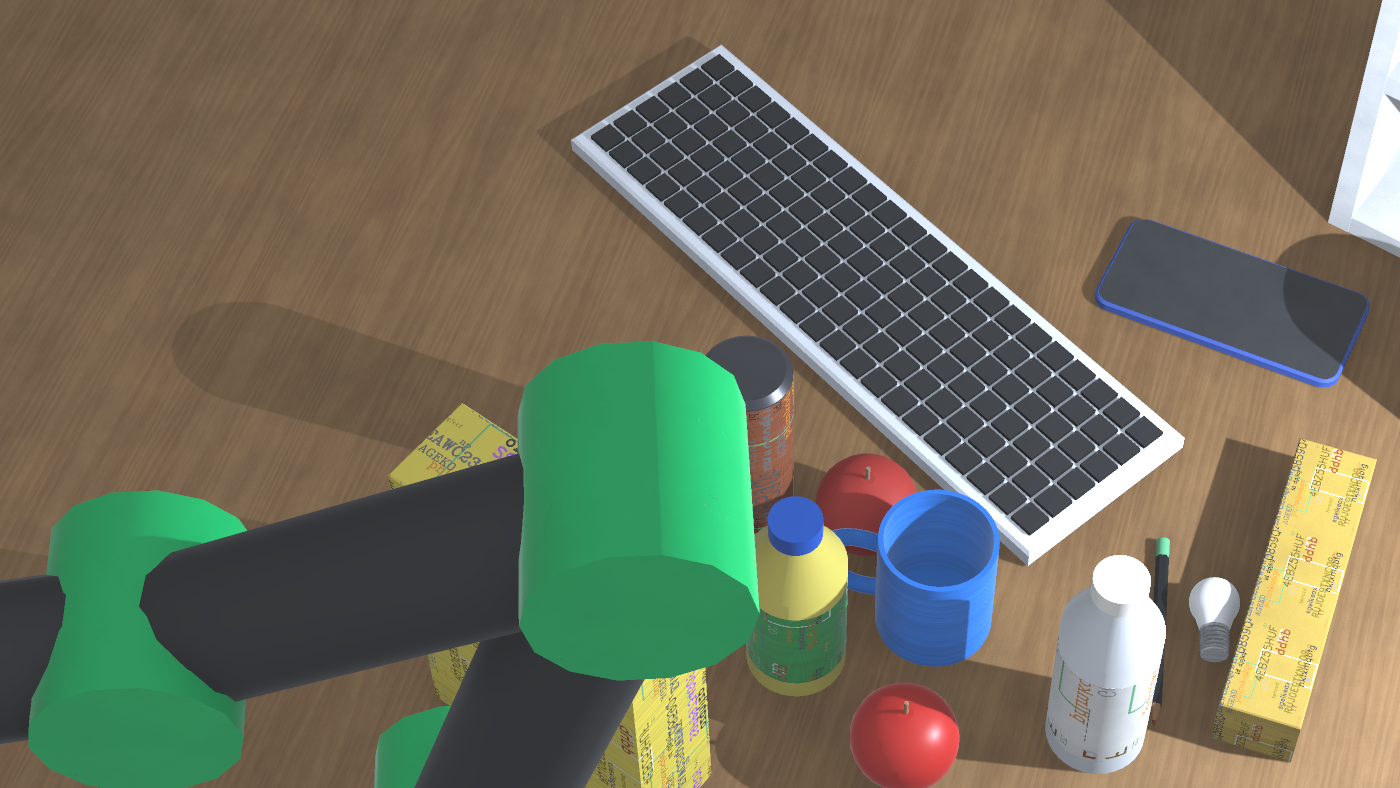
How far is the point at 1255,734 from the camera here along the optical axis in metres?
1.501

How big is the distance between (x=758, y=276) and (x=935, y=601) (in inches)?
11.70

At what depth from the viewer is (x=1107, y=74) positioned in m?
1.821

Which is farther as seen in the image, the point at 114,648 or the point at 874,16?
the point at 874,16

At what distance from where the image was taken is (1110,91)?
181.2cm

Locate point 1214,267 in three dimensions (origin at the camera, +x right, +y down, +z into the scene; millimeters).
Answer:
(326, -80, 1710)

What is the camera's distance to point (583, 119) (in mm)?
1812

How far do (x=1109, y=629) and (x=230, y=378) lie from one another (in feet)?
1.959

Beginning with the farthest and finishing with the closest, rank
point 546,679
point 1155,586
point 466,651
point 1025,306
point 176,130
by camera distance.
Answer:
point 176,130
point 1025,306
point 1155,586
point 466,651
point 546,679

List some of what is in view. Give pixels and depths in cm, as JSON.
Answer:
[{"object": "bulb", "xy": [1214, 616], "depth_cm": 154.1}, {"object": "keyboard", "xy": [879, 302], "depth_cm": 169.1}]

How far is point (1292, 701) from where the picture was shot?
148.9cm

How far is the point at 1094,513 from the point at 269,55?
660 mm

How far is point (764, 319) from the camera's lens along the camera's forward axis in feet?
5.566

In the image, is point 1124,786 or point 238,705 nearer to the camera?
point 238,705

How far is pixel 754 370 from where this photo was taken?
1.517m

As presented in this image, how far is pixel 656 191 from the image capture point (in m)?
1.750

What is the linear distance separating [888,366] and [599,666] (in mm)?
622

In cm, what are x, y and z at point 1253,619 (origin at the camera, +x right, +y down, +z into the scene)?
(31.2, 12.7, 152.1)
